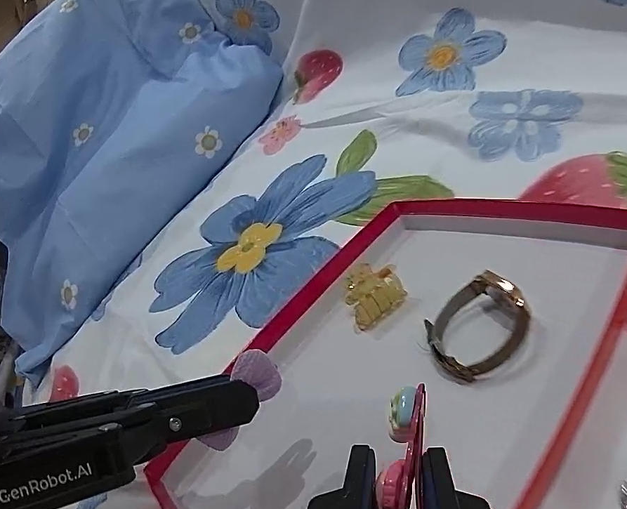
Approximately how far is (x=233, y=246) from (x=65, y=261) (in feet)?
1.053

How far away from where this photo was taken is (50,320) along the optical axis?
2.007 ft

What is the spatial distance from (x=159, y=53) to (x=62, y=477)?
0.863m

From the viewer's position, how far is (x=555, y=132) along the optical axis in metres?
0.330

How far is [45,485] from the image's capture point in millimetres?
93

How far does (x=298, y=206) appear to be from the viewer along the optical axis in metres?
0.471

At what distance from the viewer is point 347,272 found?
1.108 feet

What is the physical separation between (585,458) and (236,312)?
0.301 metres

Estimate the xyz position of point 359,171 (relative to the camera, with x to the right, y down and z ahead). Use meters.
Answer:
(0.047, -0.089, 0.457)

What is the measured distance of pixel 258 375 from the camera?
0.622 ft

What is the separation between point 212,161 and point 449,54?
1.285 feet

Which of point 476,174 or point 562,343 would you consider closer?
point 562,343

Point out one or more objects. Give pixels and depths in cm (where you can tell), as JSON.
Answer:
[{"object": "pink hair clip", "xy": [409, 463]}, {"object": "red-rimmed tray", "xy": [616, 319], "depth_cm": 16.4}, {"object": "metal-band watch", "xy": [479, 326]}, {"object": "blue pillow", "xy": [104, 147], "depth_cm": 71.0}]

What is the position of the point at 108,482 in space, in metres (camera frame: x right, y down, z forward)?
(-0.066, 0.063, 0.107)

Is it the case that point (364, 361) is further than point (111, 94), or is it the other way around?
point (111, 94)

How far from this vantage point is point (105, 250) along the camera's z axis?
0.614m

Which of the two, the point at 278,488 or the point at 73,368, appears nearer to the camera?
the point at 278,488

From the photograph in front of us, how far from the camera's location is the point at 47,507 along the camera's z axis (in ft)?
0.297
